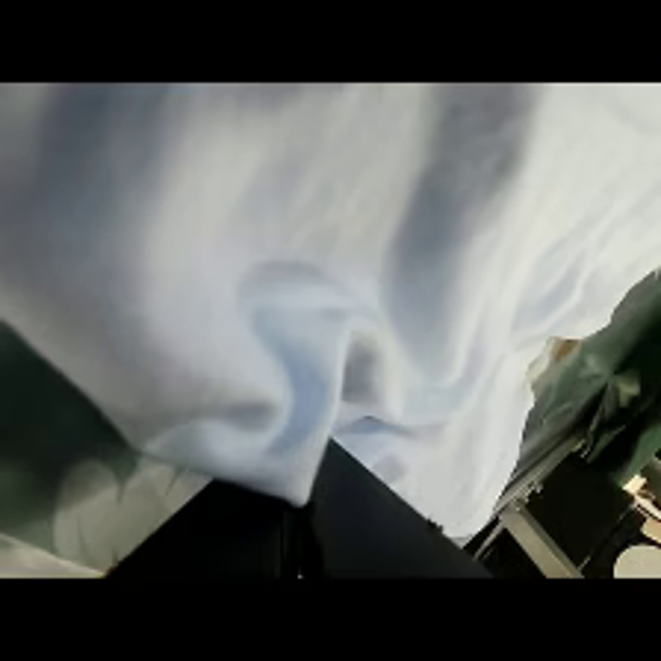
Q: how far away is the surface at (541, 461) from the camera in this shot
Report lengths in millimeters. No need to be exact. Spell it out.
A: six hundred twenty-three millimetres
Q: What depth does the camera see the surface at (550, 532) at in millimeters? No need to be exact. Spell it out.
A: six hundred thirteen millimetres
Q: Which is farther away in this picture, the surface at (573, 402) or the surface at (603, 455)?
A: the surface at (603, 455)
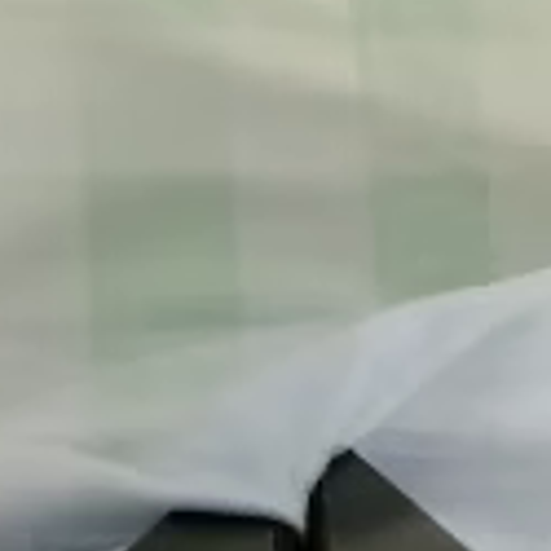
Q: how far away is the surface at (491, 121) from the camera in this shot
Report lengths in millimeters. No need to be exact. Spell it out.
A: two hundred ninety-three millimetres
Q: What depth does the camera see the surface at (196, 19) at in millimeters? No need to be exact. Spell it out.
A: two hundred sixty-seven millimetres
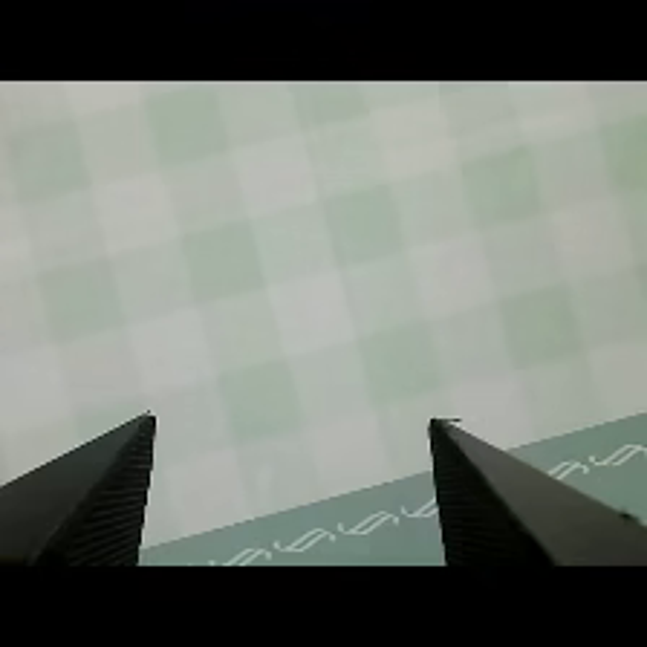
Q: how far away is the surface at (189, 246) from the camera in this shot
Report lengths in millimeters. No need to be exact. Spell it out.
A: three hundred sixty-five millimetres
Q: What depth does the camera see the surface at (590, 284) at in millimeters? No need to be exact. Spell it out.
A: three hundred sixty-seven millimetres
